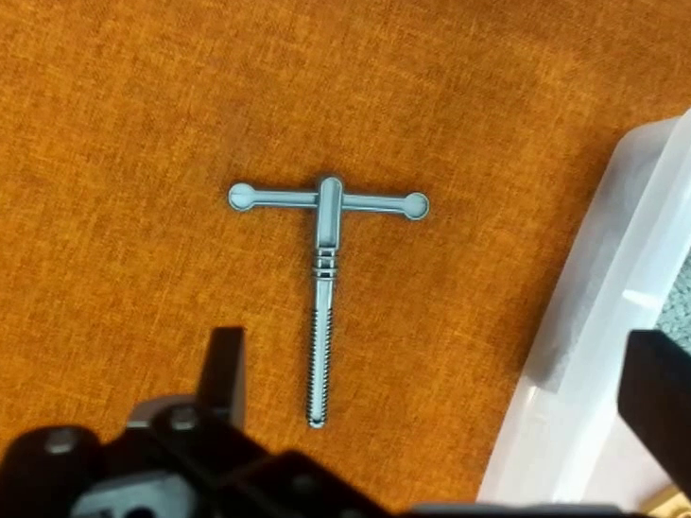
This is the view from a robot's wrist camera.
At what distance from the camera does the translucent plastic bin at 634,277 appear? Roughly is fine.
30 cm
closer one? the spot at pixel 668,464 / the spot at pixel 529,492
the spot at pixel 668,464
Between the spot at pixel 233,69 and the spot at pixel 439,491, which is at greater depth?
the spot at pixel 439,491
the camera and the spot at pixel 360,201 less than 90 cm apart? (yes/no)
yes
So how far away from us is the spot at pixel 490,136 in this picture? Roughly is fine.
41 cm
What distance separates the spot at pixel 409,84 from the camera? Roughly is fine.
40 cm
